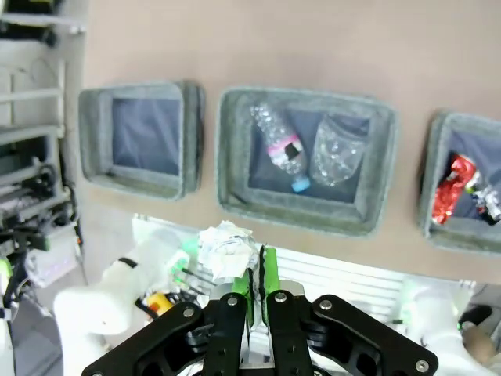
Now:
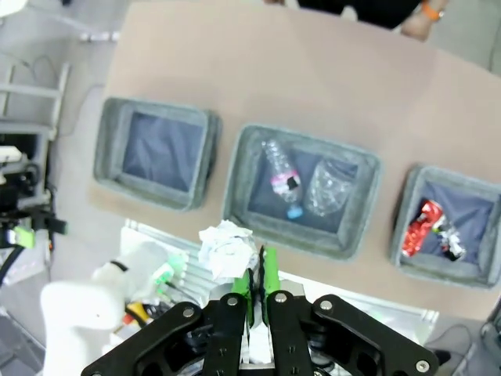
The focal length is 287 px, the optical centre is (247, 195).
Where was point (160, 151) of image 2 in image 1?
[146, 135]
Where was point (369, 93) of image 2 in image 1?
[370, 32]
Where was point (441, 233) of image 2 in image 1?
[476, 193]
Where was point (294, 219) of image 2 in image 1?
[302, 192]
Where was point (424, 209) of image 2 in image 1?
[454, 166]
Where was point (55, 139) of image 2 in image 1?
[64, 136]
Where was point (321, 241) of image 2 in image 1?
[336, 213]
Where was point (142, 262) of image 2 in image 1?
[152, 253]
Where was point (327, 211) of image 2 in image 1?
[338, 179]
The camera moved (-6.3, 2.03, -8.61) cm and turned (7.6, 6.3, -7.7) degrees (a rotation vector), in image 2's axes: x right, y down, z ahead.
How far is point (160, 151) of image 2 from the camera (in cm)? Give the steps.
In image 1: (146, 135)
Lens distortion: too large to triangulate
Depth by eye ≈ 67.4 cm
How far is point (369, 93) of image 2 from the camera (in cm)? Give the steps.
In image 1: (370, 32)
Lens distortion: too large to triangulate
Depth by eye ≈ 54.8 cm
